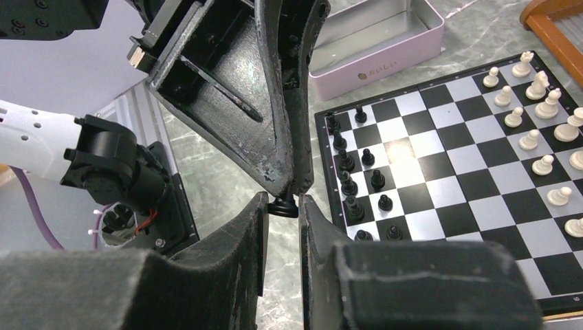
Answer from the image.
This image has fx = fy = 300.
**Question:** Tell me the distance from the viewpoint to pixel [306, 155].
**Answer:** The camera is 15.3 cm from pixel [306, 155].

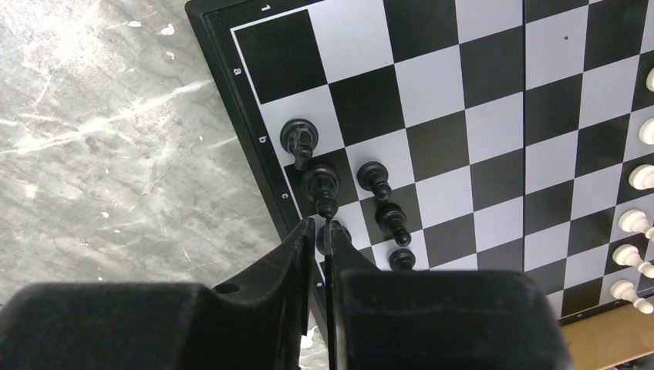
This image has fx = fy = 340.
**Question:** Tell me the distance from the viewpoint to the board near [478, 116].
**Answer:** The camera is 17.0 cm from the board near [478, 116].

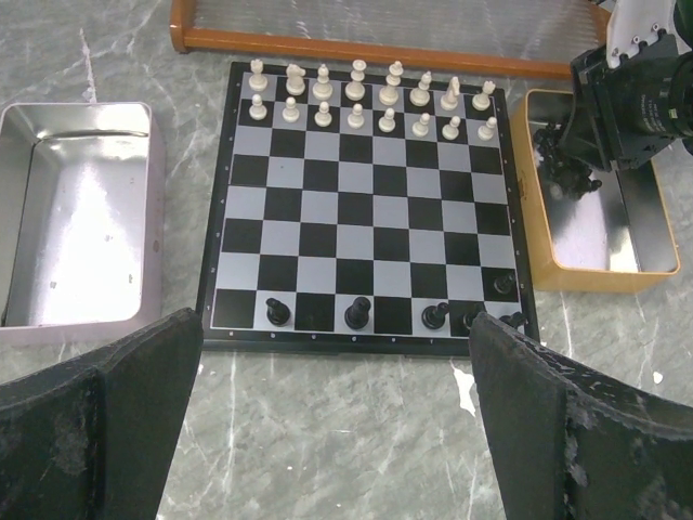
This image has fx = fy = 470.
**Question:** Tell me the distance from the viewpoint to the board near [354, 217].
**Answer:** The camera is 41.0 cm from the board near [354, 217].

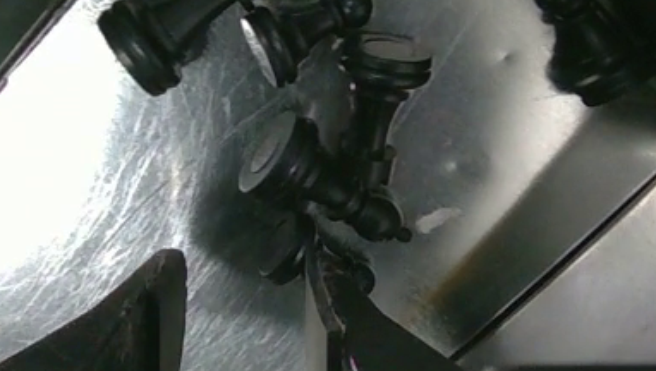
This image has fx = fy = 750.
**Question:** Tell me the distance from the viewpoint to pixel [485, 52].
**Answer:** The camera is 15.2 cm from pixel [485, 52].

